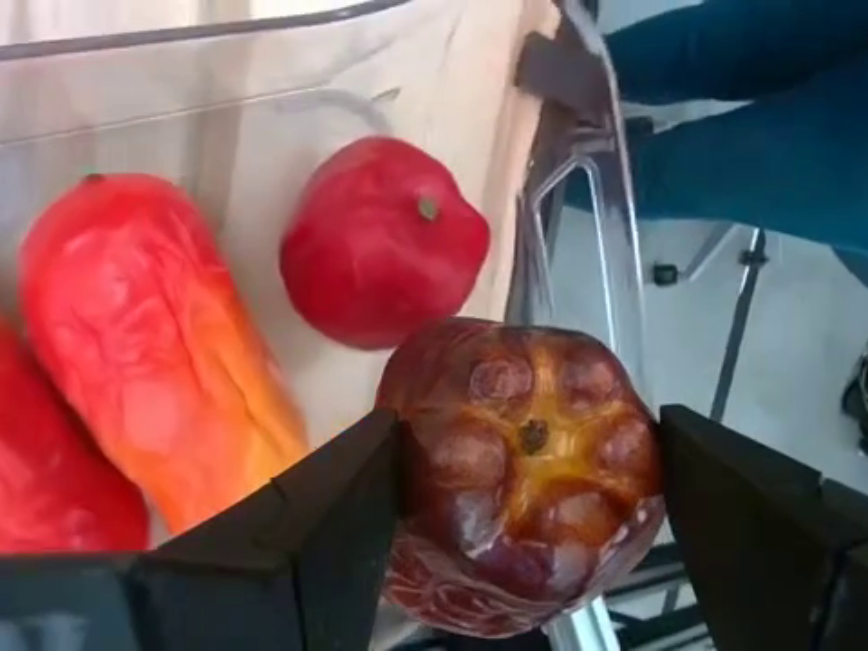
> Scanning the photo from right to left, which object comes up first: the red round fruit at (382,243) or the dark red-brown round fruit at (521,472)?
The dark red-brown round fruit
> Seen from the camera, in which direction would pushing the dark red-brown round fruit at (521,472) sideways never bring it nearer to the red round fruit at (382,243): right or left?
Right
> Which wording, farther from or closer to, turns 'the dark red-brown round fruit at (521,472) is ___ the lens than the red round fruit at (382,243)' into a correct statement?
Closer to
